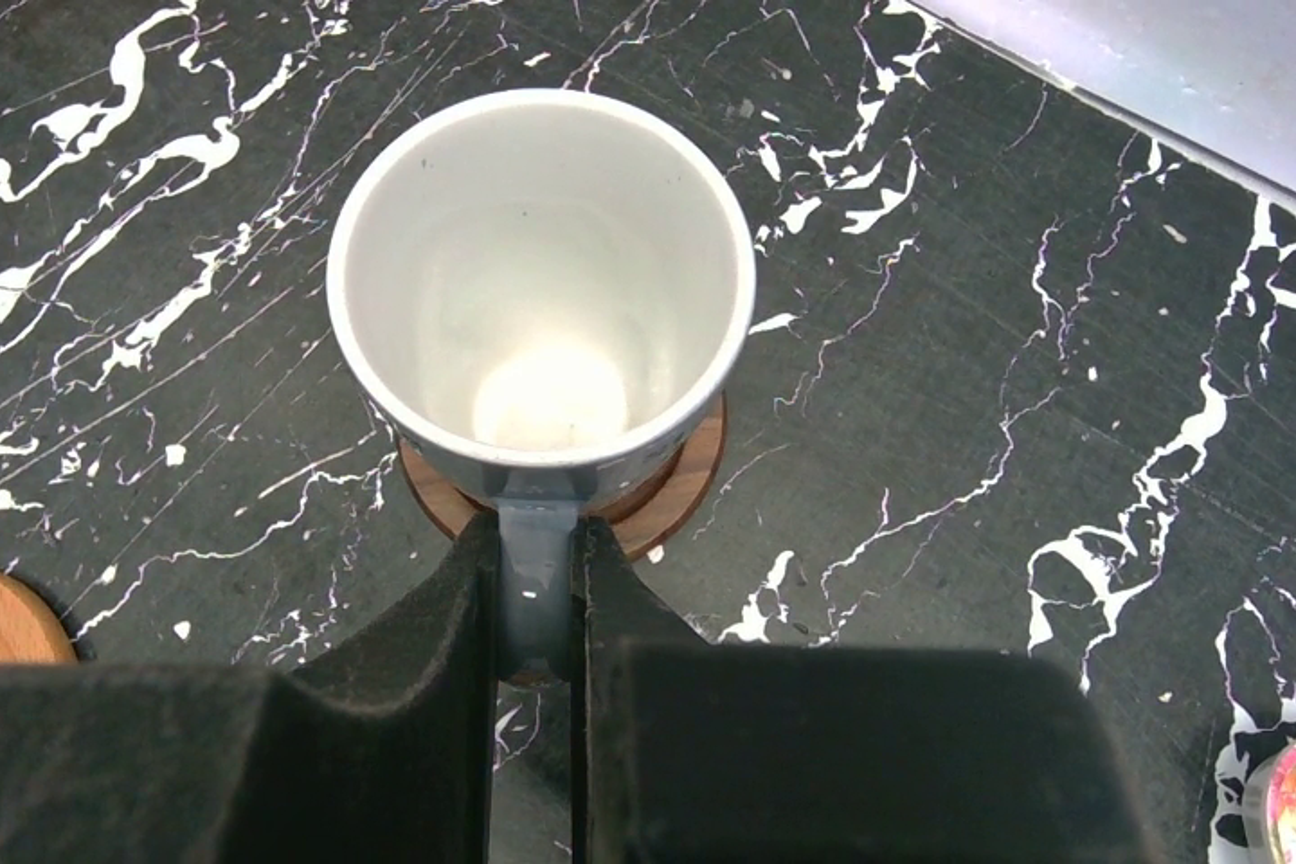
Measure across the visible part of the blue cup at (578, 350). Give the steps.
Real span ≈ 6.1 cm
Endpoints: (406, 439), (753, 262)
Span in the image = sqrt((753 - 406)^2 + (439 - 262)^2) = 390 px
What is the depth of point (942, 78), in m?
0.25
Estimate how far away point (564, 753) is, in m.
0.19
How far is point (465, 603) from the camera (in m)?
0.10
